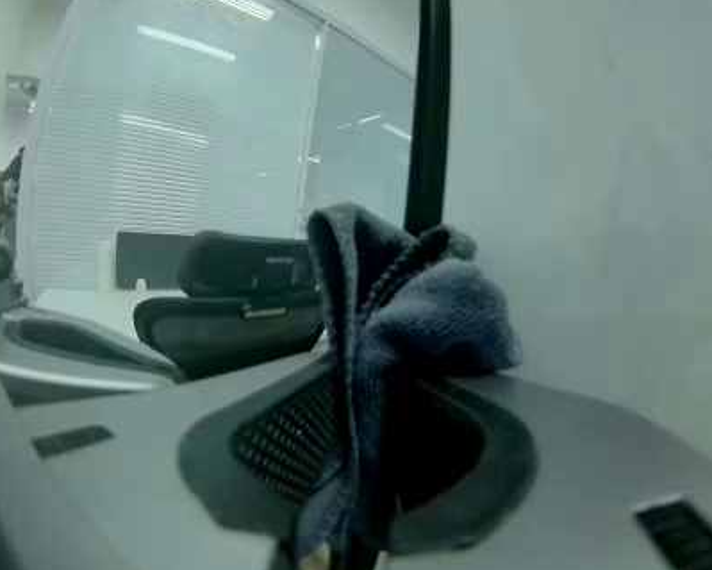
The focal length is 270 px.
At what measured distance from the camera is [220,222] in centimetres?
119.0

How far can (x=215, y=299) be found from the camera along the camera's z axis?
0.526 m

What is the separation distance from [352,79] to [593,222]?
186.1cm

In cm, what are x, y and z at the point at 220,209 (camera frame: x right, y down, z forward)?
(-65.0, -33.4, 117.0)

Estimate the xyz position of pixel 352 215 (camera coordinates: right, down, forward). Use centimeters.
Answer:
(-0.1, -2.5, 9.6)

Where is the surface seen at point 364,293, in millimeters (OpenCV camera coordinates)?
(3, 3, 101)

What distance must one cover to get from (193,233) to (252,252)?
33.39 inches

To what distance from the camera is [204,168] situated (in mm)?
1061

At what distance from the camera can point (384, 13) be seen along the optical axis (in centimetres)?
136.0

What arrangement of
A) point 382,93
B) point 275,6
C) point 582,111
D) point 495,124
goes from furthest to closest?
1. point 382,93
2. point 275,6
3. point 495,124
4. point 582,111

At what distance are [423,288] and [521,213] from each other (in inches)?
1.88

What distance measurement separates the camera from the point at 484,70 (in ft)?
0.282

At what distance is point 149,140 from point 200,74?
390mm

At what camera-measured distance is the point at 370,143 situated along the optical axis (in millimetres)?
1647

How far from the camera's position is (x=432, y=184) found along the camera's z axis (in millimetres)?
112

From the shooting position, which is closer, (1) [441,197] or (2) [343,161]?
(1) [441,197]

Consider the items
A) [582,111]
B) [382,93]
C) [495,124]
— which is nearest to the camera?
[582,111]

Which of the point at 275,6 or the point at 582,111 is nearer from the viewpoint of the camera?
the point at 582,111

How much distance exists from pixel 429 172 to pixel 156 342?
2.068 ft

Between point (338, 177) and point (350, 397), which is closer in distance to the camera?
point (350, 397)

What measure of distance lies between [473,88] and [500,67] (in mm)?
15

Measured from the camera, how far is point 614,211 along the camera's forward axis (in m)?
0.066

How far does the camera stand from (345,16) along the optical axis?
3.937 ft
